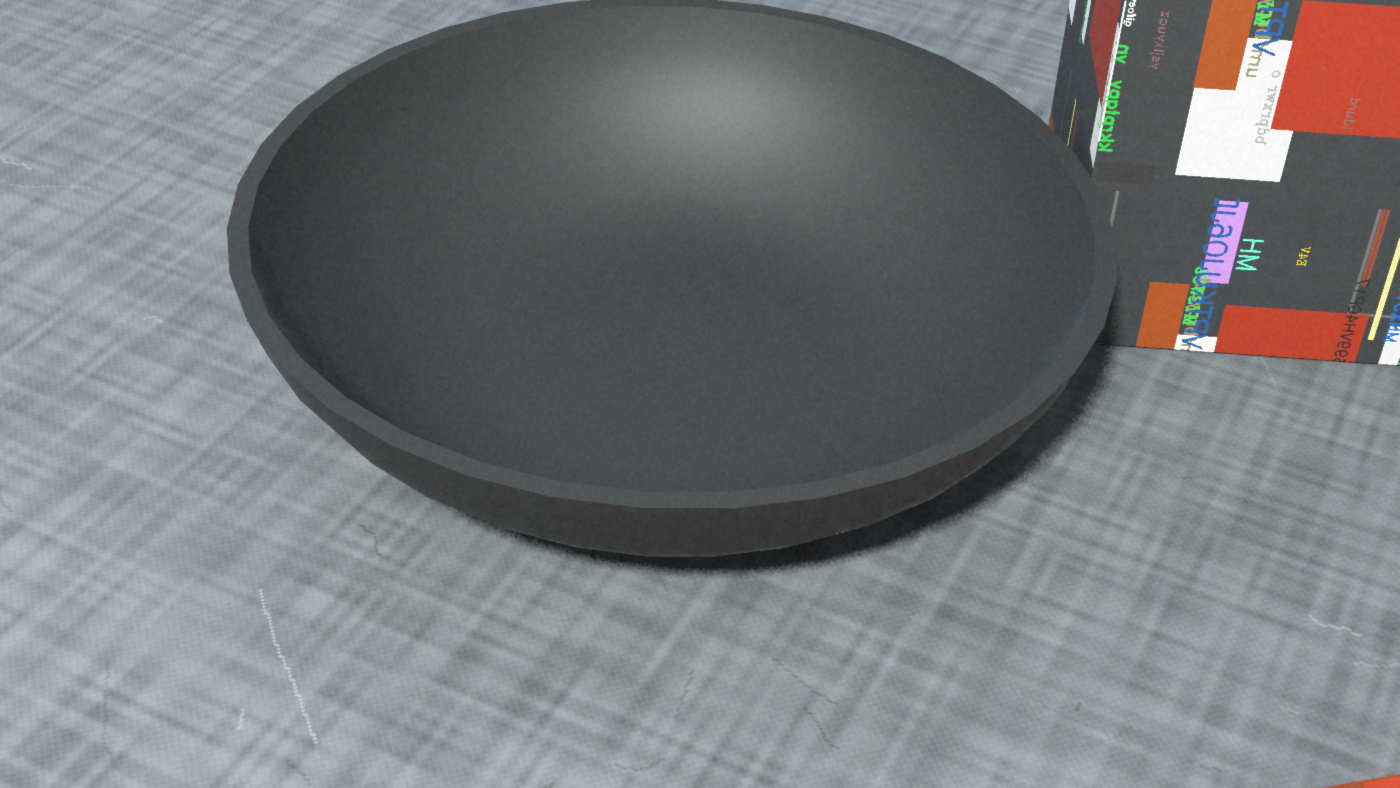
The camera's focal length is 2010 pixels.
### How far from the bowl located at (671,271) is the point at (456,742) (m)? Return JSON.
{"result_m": 0.102}

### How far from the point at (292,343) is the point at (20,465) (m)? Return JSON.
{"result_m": 0.048}

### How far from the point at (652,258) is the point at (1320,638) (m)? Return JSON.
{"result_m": 0.123}

